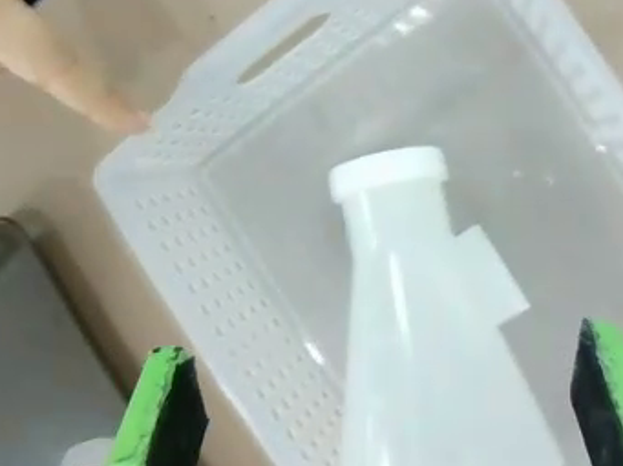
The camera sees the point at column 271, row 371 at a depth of 32.5 centimeters.
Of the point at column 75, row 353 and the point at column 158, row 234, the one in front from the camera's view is the point at column 158, row 234.
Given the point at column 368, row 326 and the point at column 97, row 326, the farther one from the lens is the point at column 97, row 326.
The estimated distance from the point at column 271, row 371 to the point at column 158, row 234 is 8.7 centimeters.
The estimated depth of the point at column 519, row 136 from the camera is 30.9 centimeters.
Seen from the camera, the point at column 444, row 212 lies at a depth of 29.5 centimeters.
